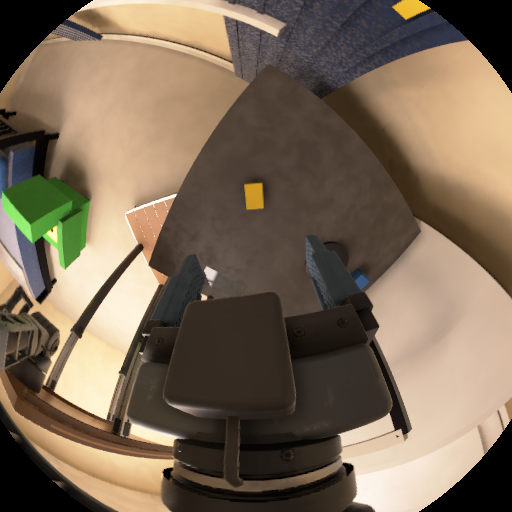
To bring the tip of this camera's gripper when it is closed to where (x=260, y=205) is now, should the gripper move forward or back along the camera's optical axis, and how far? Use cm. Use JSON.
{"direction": "forward", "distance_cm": 21.5}

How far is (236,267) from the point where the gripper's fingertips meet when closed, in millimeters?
325

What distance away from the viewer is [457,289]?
259mm

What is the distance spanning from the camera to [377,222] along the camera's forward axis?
417mm

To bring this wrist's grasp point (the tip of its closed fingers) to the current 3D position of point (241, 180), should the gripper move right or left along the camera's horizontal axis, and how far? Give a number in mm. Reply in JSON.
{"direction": "left", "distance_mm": 27}

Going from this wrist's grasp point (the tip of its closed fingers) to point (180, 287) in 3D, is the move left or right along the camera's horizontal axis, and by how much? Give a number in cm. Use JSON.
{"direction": "left", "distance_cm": 4.8}

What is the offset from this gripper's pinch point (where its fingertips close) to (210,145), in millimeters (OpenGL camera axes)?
(-89, 226, -158)

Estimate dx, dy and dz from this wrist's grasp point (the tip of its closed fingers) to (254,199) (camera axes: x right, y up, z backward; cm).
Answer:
(0.0, 11.9, -20.8)

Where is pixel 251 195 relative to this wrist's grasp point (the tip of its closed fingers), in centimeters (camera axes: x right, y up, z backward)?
(-0.6, 12.6, -20.3)

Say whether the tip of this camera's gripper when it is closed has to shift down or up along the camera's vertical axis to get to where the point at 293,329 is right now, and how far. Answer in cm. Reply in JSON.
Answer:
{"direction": "down", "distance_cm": 2.7}

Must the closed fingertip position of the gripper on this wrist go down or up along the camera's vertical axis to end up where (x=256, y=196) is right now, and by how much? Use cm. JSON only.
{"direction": "up", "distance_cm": 12.4}

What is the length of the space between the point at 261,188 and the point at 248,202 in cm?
4.0

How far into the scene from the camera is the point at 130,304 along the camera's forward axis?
177.7cm

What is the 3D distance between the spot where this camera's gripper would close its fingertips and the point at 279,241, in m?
0.29

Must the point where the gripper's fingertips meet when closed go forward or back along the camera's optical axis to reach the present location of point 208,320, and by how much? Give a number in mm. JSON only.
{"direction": "back", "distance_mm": 109}

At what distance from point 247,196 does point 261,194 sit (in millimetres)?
29

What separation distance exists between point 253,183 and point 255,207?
0.05m

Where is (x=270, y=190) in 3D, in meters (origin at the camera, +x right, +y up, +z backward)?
(0.031, 0.140, -0.374)

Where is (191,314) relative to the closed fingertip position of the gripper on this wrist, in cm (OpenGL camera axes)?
(-1.6, -1.6, 10.6)

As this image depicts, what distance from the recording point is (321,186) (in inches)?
14.56
